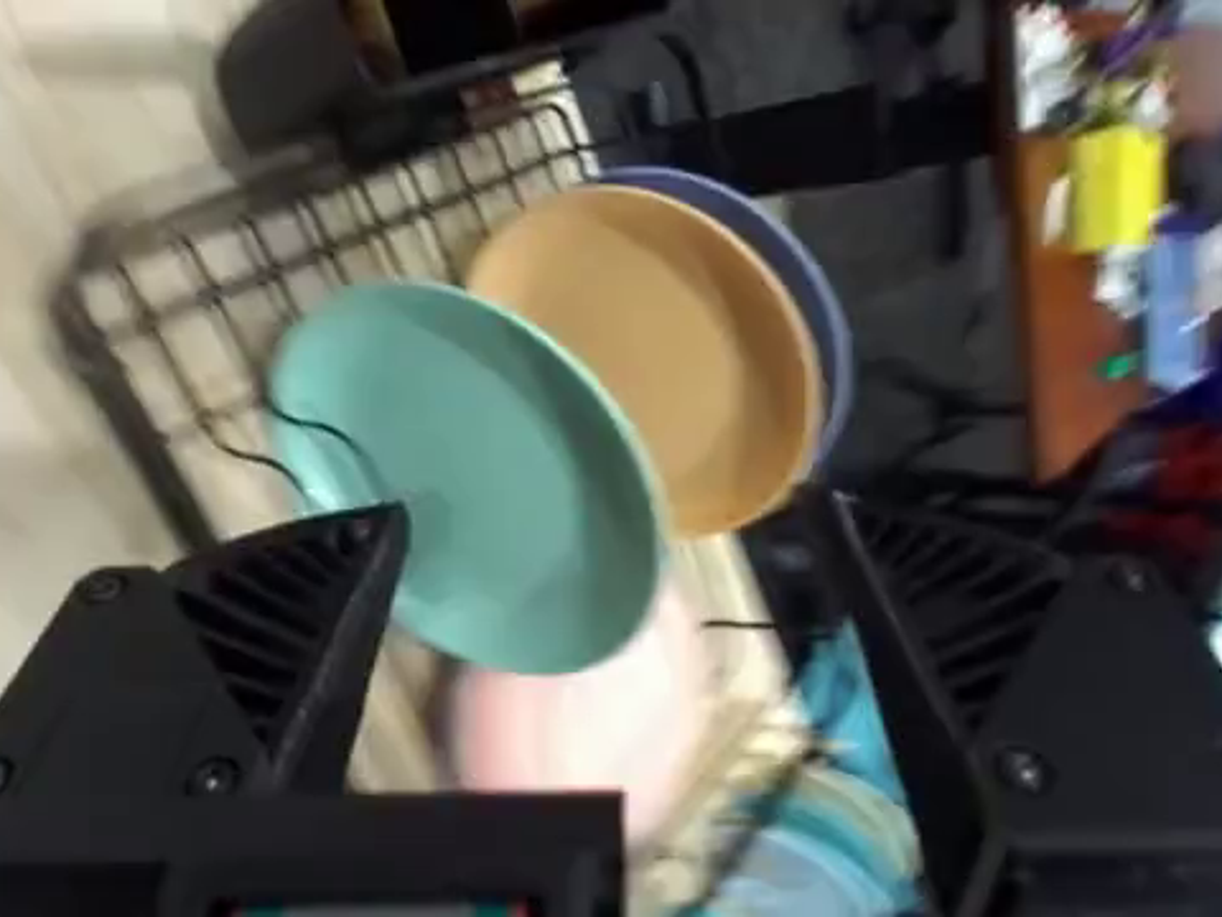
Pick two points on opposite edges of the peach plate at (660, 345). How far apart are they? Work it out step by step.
Actual span ≈ 16.6 cm
Edges: (551, 198), (794, 482)
Apparent span = √((794 - 551)² + (482 - 198)²) = 374 px
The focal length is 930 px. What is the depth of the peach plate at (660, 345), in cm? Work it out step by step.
Depth = focal length · actual span / apparent span = 930 · 16.6 / 374 = 41.3 cm
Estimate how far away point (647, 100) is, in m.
2.074
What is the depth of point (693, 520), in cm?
46.0
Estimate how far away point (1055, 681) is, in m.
0.130
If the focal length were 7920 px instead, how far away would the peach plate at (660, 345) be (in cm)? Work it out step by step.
Depth = focal length · actual span / apparent span = 7920 · 16.6 / 374 = 351.5 cm
